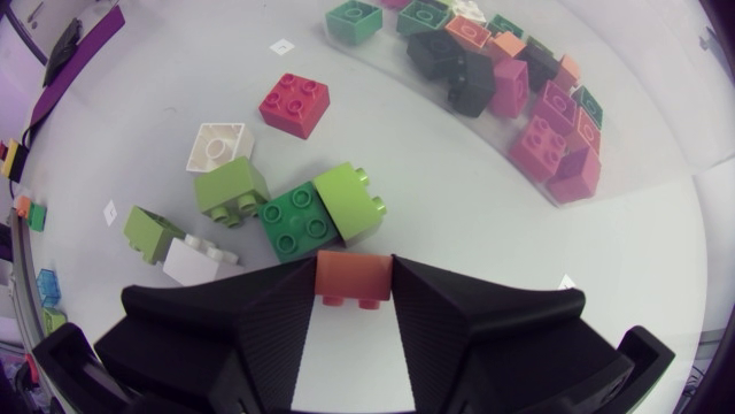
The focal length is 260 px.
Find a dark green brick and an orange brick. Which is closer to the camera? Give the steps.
Dark green brick: at (298, 222), depth ≈ 12.2 cm
Orange brick: at (353, 276), depth ≈ 9.9 cm
Depths: 9.9 < 12.2
Closer to the camera: orange brick
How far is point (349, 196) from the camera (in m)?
0.114
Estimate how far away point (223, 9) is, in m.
0.211
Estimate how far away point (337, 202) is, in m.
0.112
